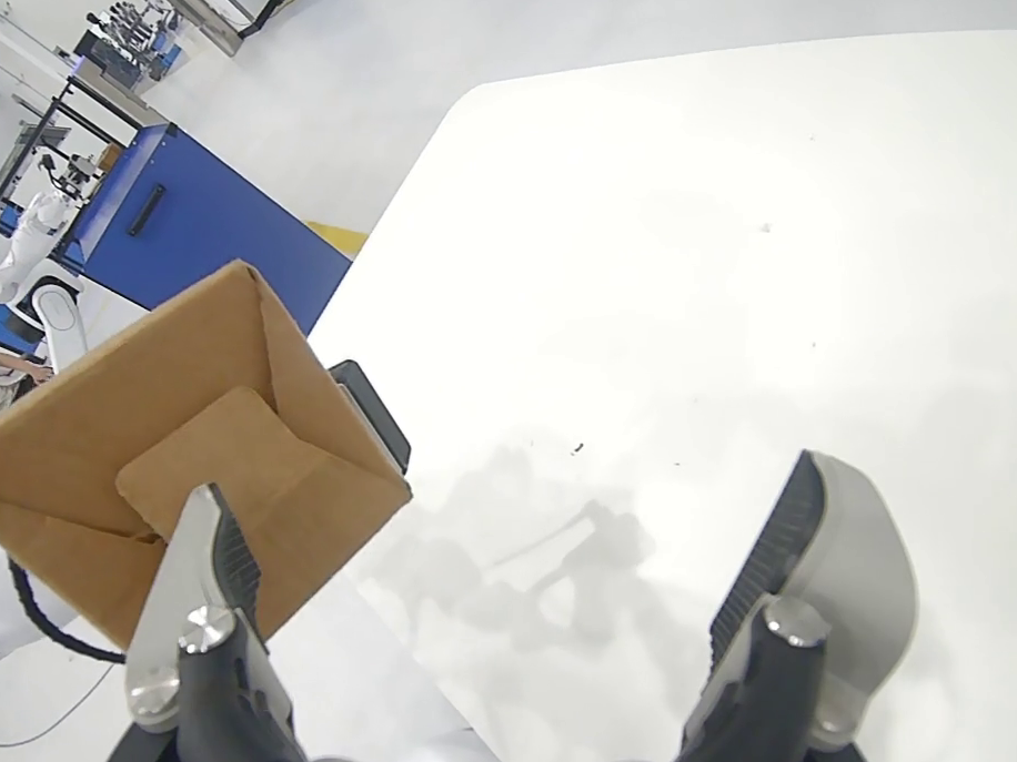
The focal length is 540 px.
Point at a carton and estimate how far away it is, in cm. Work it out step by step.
Position in the image: (79, 458)
Edges: (48, 585), (337, 383)
Span in pixels = √((337 − 48)² + (585 − 383)²) = 353 px
Real span ≈ 8.7 cm
Distance from the camera = focal length × real span ÷ span in pixels = 540 × 8.7 ÷ 353 = 13.3 cm
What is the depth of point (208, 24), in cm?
496.1
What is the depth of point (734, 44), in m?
1.451
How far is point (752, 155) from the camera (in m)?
0.415
